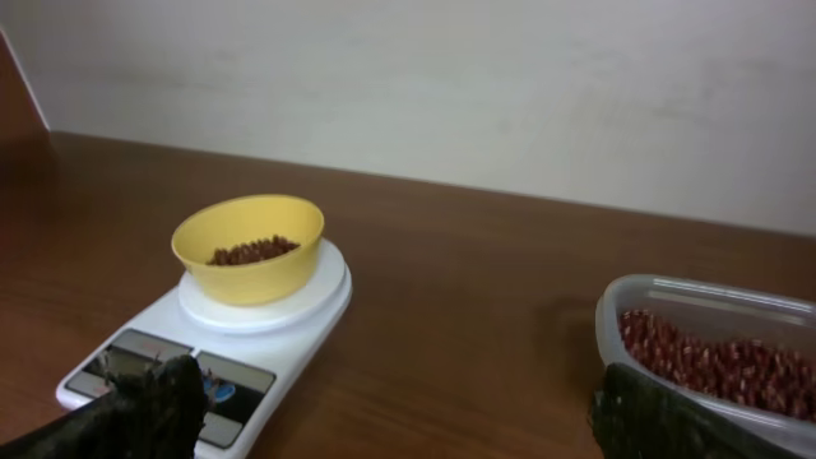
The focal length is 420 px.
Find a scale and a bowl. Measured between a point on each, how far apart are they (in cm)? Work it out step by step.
Scale: pixel (253, 343), depth ≈ 31.0 cm
Bowl: pixel (245, 218), depth ≈ 39.0 cm
Difference in the image plane ≈ 10.2 cm
Depth difference = 39.0 - 31.0 = 8.0 cm
Distance = √(difference in the image plane² + depth difference²) = √(10.2² + 8.0²) = 13.0 cm
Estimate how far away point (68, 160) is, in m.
0.727
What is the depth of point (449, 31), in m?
0.540
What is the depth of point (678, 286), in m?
0.294
